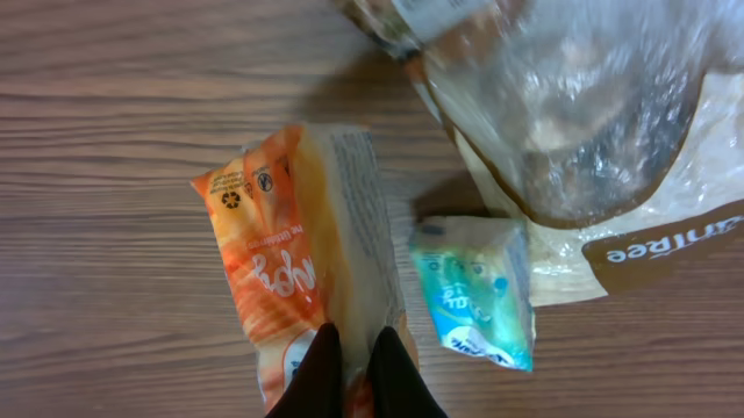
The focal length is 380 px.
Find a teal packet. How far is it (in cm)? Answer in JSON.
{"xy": [469, 250], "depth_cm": 16.2}
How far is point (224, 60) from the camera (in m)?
0.165
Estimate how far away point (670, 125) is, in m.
0.127
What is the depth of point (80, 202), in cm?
20.4
